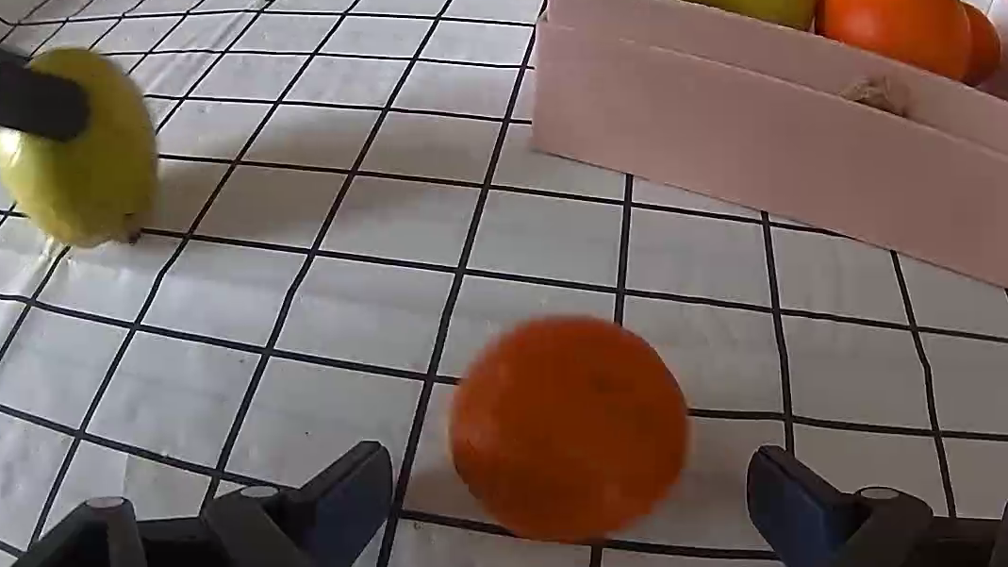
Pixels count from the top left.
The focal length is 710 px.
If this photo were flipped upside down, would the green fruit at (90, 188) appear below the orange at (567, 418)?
yes
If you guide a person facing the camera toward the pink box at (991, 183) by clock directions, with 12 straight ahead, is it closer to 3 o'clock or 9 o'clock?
9 o'clock
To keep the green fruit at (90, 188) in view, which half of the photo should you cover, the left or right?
right
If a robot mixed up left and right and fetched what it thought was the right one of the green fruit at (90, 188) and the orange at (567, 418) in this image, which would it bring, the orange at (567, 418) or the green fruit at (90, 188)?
the green fruit
